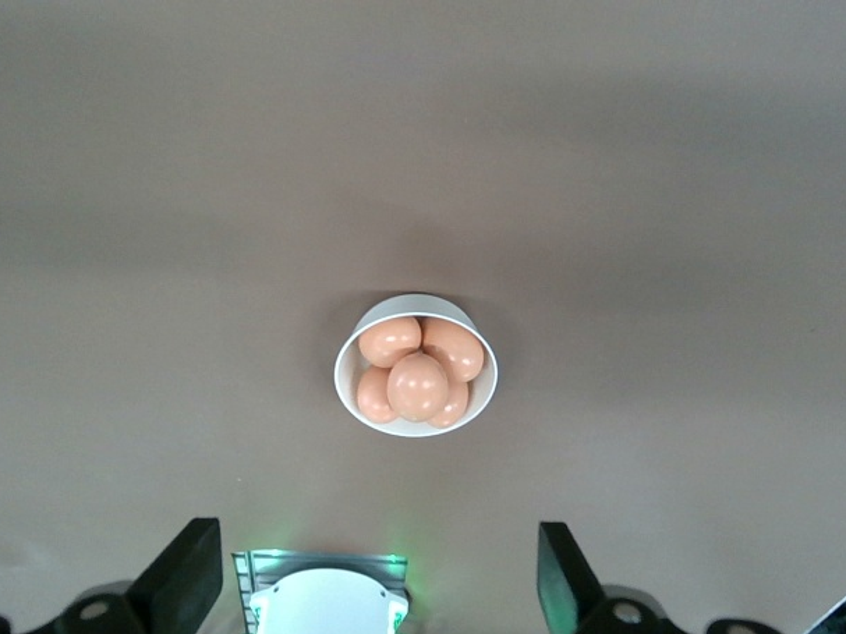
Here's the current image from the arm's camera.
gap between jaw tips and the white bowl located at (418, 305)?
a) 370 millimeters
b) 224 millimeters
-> b
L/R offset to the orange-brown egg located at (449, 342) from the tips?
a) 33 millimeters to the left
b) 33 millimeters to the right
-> b
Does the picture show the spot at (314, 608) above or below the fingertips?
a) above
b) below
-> b
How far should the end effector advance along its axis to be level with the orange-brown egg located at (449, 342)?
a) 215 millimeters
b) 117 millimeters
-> a
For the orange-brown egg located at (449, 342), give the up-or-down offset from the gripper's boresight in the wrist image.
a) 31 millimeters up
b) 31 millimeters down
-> a
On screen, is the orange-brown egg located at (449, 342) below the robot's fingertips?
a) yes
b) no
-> b
